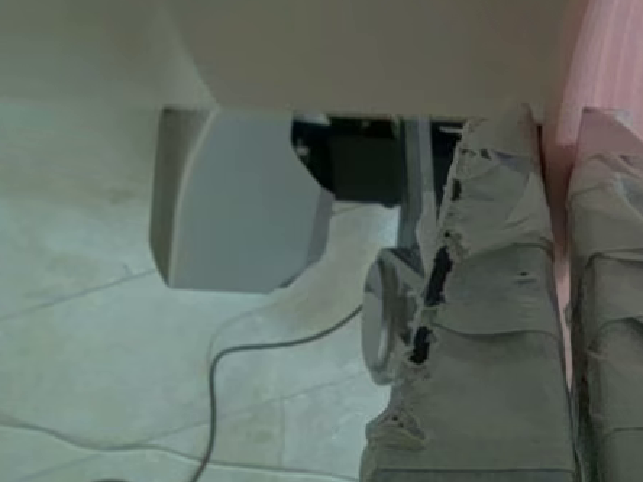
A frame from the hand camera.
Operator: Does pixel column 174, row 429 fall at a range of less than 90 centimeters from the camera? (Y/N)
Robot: N
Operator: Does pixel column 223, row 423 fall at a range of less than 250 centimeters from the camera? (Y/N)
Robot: Y
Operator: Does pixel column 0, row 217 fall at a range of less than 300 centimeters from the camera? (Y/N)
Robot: Y
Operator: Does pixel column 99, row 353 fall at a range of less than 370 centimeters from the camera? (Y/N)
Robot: Y
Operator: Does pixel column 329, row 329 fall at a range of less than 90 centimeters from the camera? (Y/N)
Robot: N
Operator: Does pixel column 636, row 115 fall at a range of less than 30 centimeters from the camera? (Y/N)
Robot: Y
